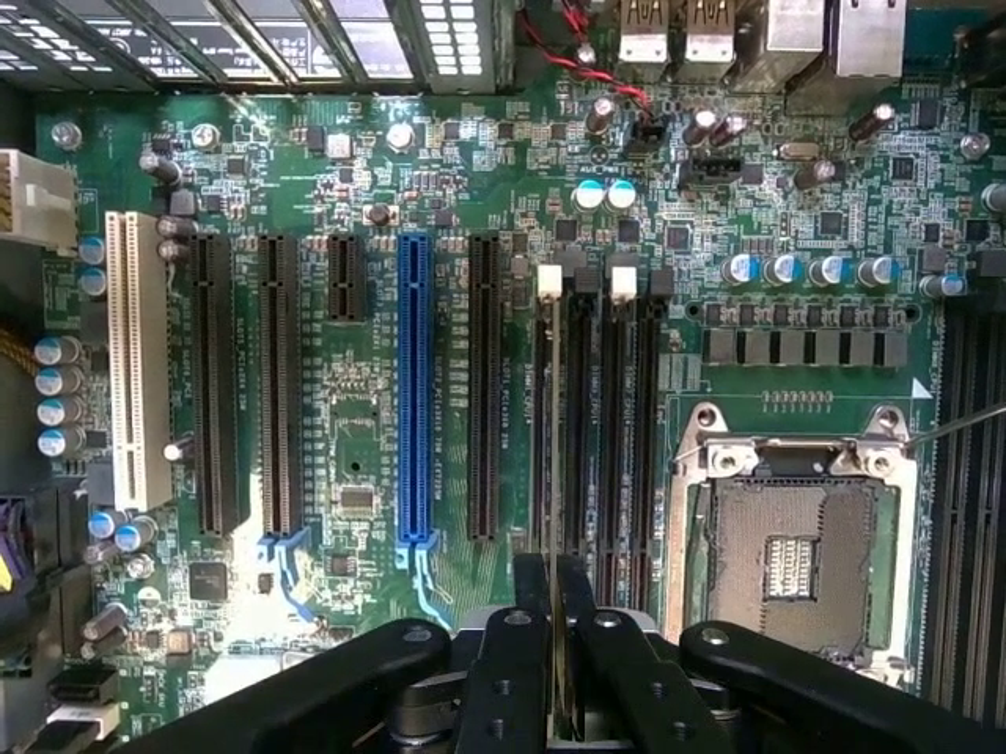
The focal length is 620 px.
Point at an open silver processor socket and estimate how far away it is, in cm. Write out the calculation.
Pixel: (796, 550)
Opposite edges: (668, 541), (915, 546)
Apparent size = √((915 − 668)² + (546 − 541)²) = 247 px
True size ≈ 7.7 cm
Distance from the camera = focal length × true size ÷ apparent size = 620 × 7.7 ÷ 247 = 19.3 cm
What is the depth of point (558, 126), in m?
0.18
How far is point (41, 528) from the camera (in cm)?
17.4
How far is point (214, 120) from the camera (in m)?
0.18
